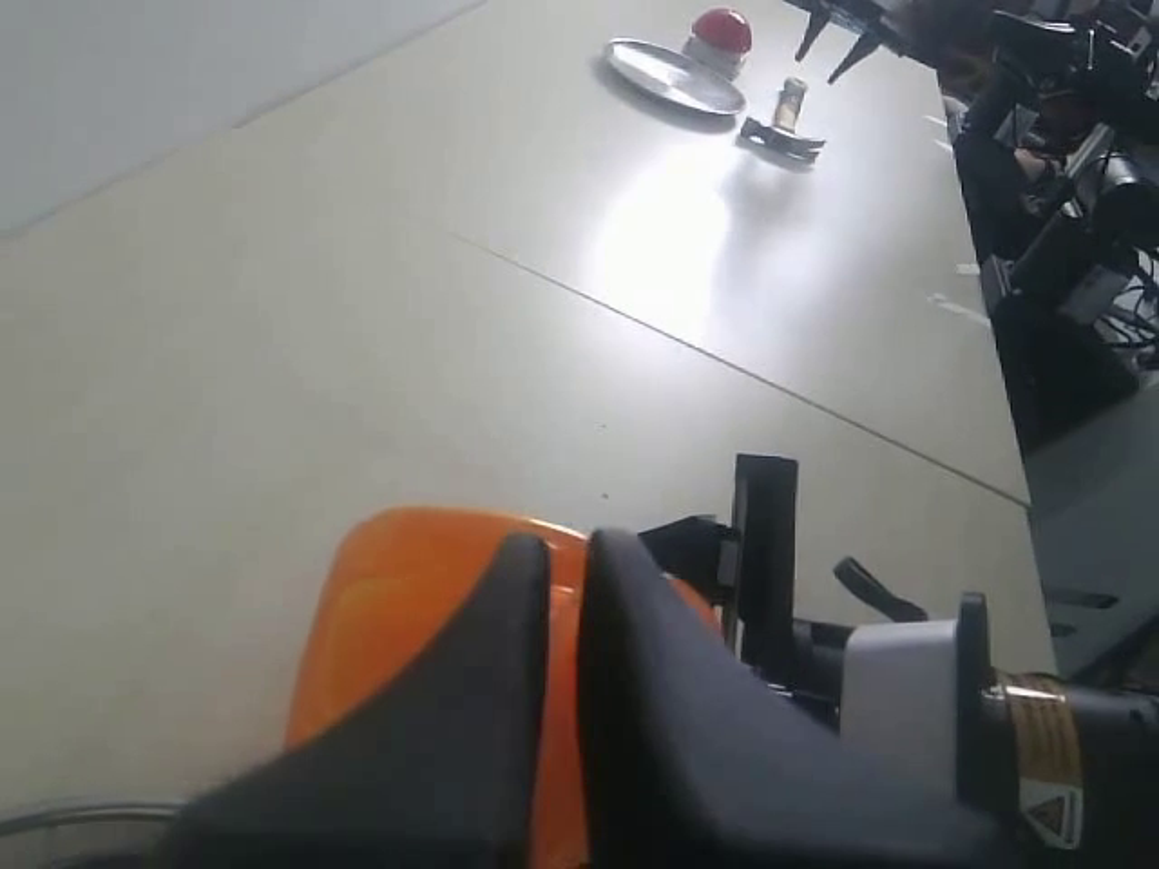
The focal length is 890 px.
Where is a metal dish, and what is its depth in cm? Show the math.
Pixel: (658, 71)
Opposite edges: (606, 47), (743, 108)
Apparent size = √((743 - 606)² + (108 - 47)²) = 150 px
Real size ≈ 17.2 cm
Depth = focal length × real size / apparent size = 890 × 17.2 / 150 = 102.1 cm
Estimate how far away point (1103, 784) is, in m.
0.223
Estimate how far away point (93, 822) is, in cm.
27.3
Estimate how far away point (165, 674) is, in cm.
37.8
